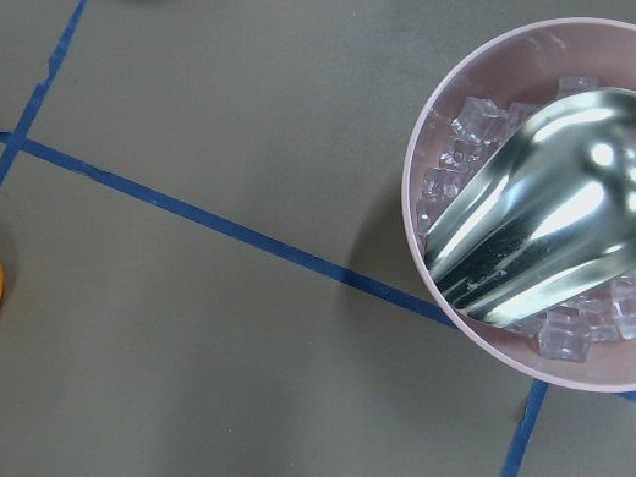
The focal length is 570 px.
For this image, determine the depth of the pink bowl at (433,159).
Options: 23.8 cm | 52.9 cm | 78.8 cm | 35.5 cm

35.5 cm

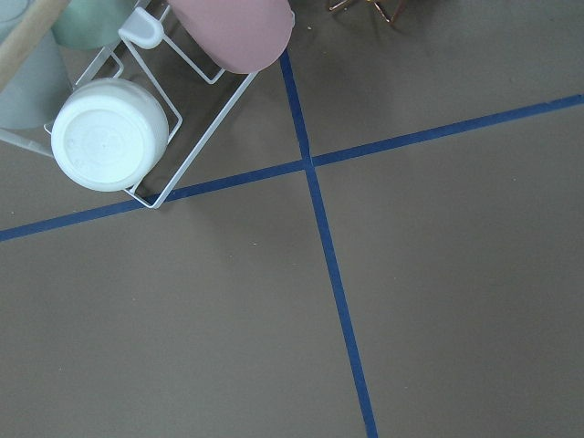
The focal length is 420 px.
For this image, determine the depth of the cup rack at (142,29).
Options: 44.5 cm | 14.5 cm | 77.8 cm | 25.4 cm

25.4 cm

